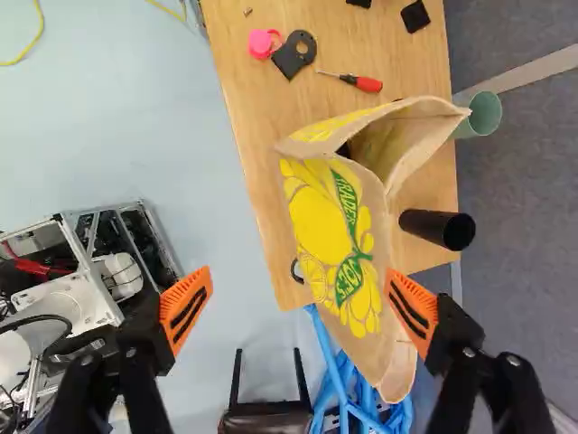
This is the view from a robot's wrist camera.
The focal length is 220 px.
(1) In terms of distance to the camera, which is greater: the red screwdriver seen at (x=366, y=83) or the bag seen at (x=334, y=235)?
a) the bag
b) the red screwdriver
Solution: b) the red screwdriver
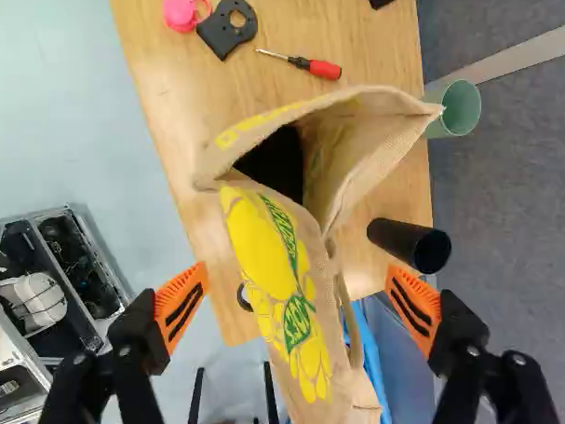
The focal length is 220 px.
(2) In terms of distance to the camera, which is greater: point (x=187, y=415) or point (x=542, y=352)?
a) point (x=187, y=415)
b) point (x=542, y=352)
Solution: a) point (x=187, y=415)
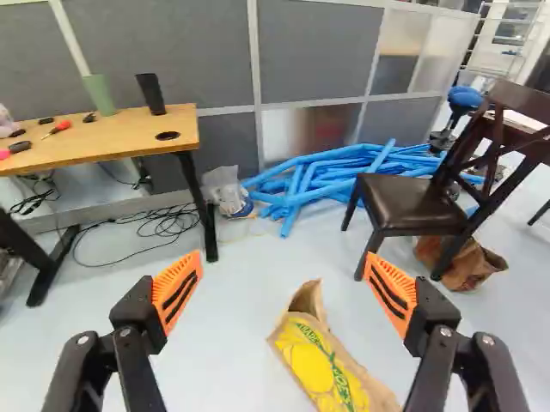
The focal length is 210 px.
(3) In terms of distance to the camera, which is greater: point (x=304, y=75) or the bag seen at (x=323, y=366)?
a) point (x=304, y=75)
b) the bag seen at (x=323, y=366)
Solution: a) point (x=304, y=75)
